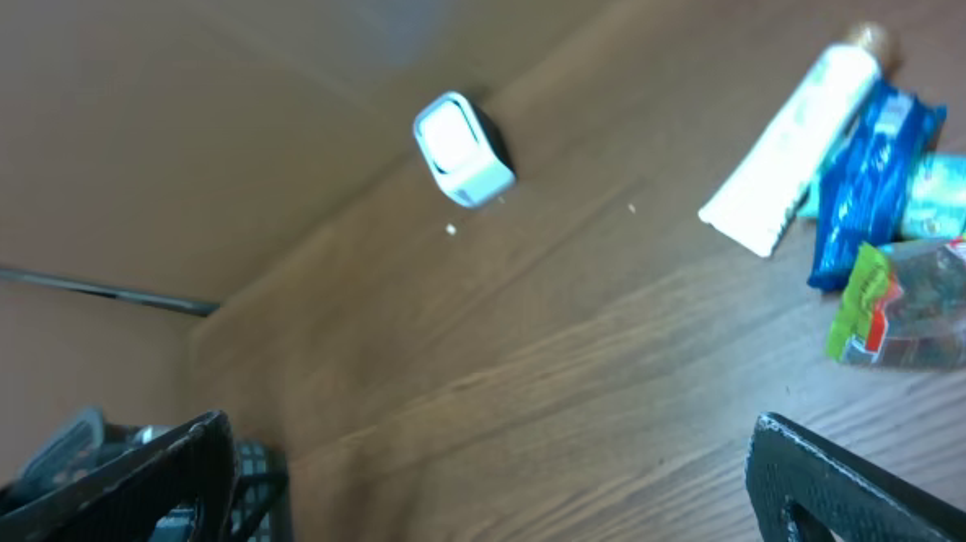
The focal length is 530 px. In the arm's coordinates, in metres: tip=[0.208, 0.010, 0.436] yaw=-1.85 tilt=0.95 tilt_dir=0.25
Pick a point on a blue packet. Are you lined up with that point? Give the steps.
Blue packet: at (864, 184)
Going straight down, the gripper lands at: (800, 437)
Gap right in the image ≈ 0.082 m
Gap up in the image ≈ 0.189 m
Image right, in the arm's axes = (cos(yaw), sin(yaw)) = (cos(-1.85), sin(-1.85)) = (-0.276, -0.961)
Image up, in the arm's axes = (-sin(yaw), cos(yaw)) = (0.961, -0.276)
Move = gap right × image right + gap up × image up = 0.082 × (-0.276, -0.961) + 0.189 × (0.961, -0.276) = (0.159, -0.131) m
New position = tip + move = (0.208, 0.010) + (0.159, -0.131) = (0.367, -0.121) m
Length of the move = √(0.159² + (-0.131)²) = 0.206 m
Lined up (within 0.02 m)? 0.206 ≥ 0.02, so no
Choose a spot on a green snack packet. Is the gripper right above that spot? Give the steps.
Green snack packet: at (926, 314)
Going straight down, the gripper lands at: (800, 437)
Gap right in the image ≈ 0.098 m
Gap up in the image ≈ 0.082 m
Image right, in the arm's axes = (cos(yaw), sin(yaw)) = (cos(-1.85), sin(-1.85)) = (-0.276, -0.961)
Image up, in the arm's axes = (-sin(yaw), cos(yaw)) = (0.961, -0.276)
Move = gap right × image right + gap up × image up = 0.098 × (-0.276, -0.961) + 0.082 × (0.961, -0.276) = (0.052, -0.117) m
New position = tip + move = (0.208, 0.010) + (0.052, -0.117) = (0.260, -0.107) m
Length of the move = √(0.052² + (-0.117)²) = 0.128 m
Lined up (within 0.02 m)? 0.128 ≥ 0.02, so no
